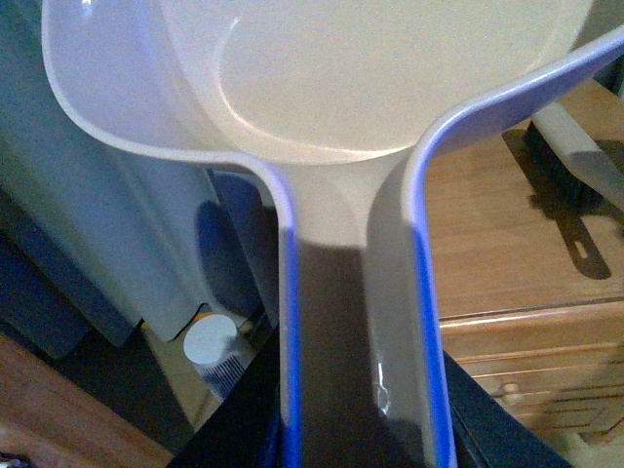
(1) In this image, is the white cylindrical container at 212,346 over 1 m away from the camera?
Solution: no
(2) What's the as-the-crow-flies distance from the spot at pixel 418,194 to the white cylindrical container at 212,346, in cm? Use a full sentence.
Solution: Going straight from the spot at pixel 418,194 to the white cylindrical container at 212,346 covers 75.2 cm.
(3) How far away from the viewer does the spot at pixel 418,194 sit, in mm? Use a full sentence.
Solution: In camera coordinates, the spot at pixel 418,194 has a depth of 71 mm.
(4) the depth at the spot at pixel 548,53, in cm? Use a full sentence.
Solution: The spot at pixel 548,53 is at a depth of 13.4 cm.
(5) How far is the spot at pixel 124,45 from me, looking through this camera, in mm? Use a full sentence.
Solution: Along the camera's viewing axis, the spot at pixel 124,45 is 175 mm out.
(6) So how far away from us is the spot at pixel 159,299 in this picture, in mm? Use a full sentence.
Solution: The range from the camera to the spot at pixel 159,299 is 876 mm.
